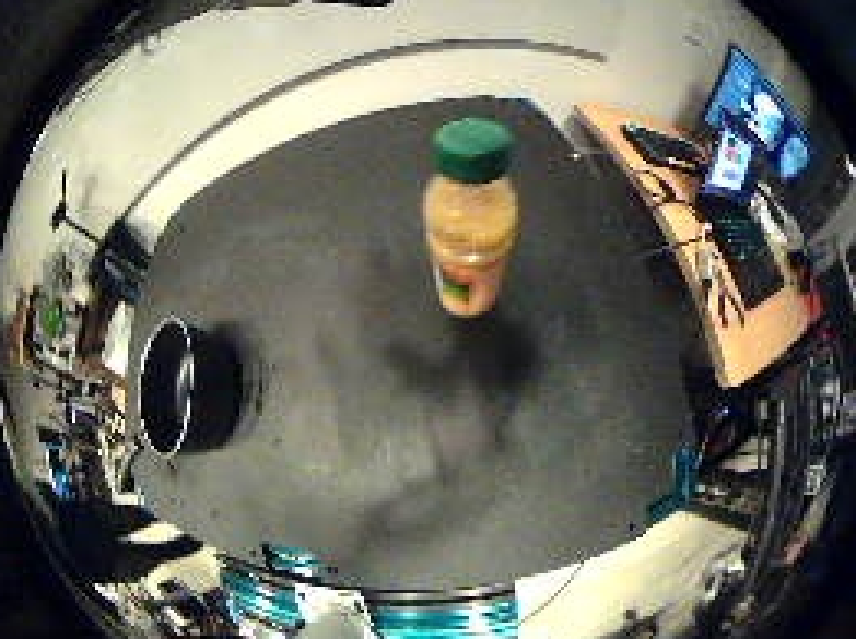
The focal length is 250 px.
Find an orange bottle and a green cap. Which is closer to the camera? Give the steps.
Orange bottle: pixel (473, 217), depth ≈ 13.8 cm
Green cap: pixel (473, 145), depth ≈ 10.5 cm
Compare the depths: 10.5 < 13.8
Closer: green cap
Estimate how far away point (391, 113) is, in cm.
48.5
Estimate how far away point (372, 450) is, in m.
0.253
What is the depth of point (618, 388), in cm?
24.5
